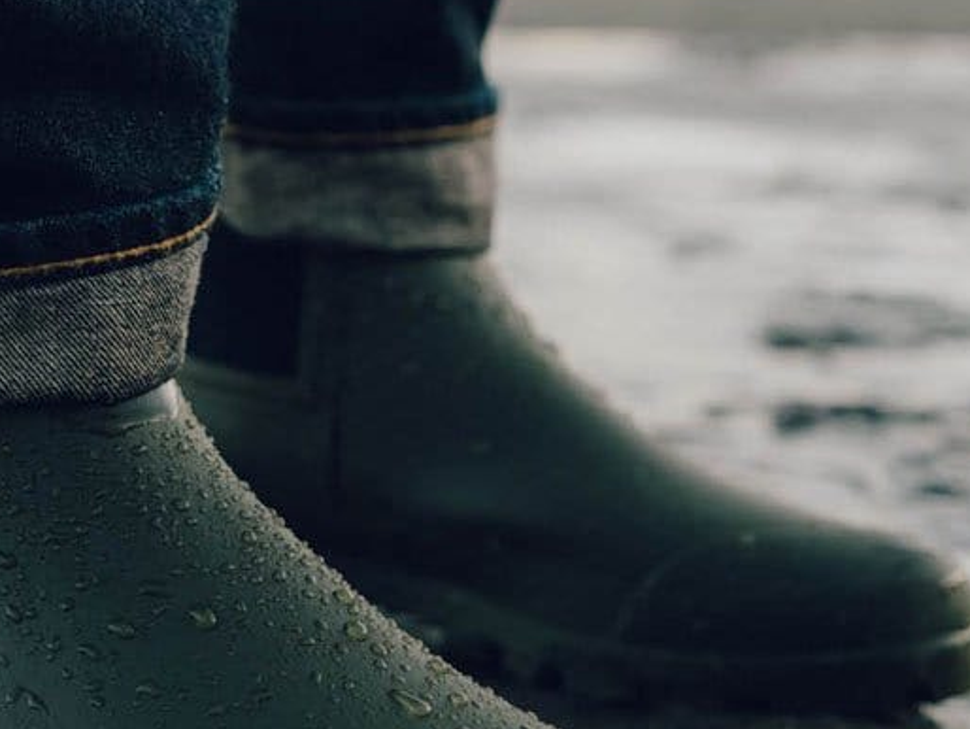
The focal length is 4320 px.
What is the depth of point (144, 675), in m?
1.068
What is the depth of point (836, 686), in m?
1.312
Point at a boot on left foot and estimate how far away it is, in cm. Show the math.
Location: (544, 499)
Edges: (195, 322), (953, 695)
Apparent size = sqrt((953 - 195)^2 + (695 - 322)^2) = 845 px
Physical size ≈ 26.3 cm
Depth = focal length * physical size / apparent size = 4320 * 26.3 / 845 = 134.5 cm
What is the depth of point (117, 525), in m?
1.091
